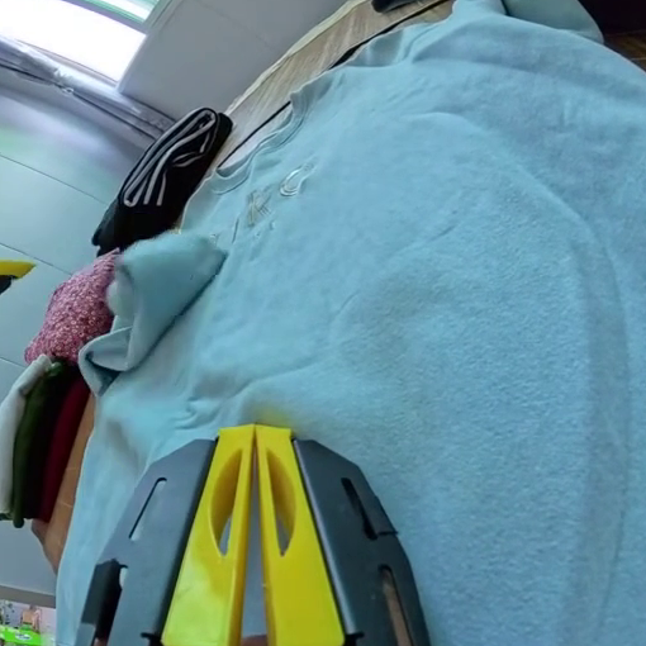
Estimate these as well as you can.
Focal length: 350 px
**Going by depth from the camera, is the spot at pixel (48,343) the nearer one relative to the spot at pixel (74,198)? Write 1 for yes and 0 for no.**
1

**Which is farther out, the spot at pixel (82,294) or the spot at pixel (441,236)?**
spot at pixel (82,294)

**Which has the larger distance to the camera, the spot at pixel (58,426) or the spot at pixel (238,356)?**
spot at pixel (58,426)

